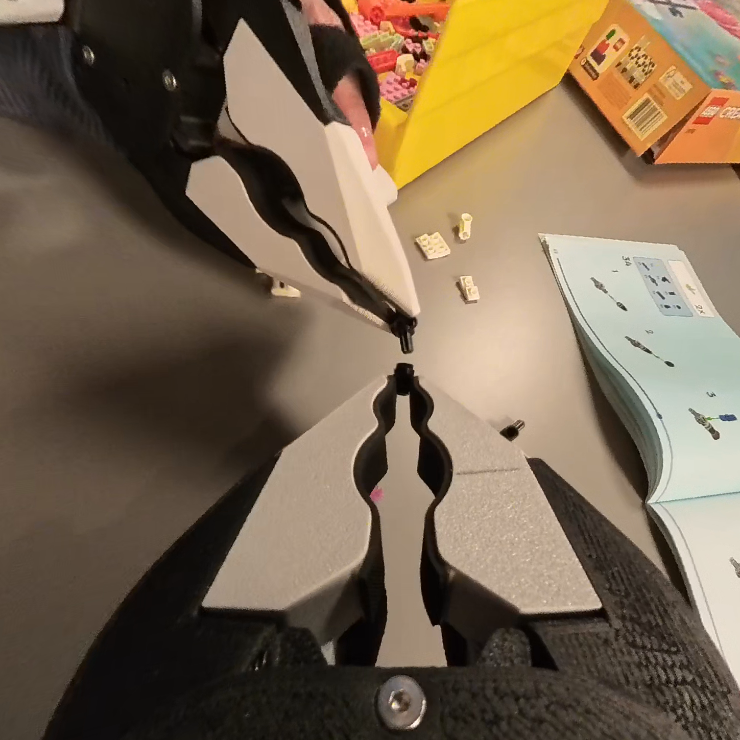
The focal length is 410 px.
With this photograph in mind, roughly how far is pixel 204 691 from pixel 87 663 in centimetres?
2.1

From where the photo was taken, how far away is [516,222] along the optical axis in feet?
0.973

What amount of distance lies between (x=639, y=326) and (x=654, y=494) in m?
0.117

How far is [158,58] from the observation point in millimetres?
161

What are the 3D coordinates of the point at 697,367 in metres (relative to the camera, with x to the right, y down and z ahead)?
(0.198, 0.000, 0.231)

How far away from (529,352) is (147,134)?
0.666ft

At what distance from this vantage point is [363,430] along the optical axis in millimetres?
104

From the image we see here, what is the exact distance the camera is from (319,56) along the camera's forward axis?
150 mm

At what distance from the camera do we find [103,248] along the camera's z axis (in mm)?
227

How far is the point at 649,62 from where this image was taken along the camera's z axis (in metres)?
0.356

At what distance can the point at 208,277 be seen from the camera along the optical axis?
0.748 feet

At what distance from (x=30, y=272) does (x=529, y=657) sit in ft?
0.833

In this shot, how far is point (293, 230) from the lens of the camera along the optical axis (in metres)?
0.168

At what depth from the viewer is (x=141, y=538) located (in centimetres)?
15.7

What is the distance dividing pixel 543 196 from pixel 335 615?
0.336m

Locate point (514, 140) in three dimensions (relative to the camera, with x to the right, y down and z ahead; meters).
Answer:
(0.122, -0.184, 0.352)

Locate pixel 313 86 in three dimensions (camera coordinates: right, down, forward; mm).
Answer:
(-16, -84, 137)
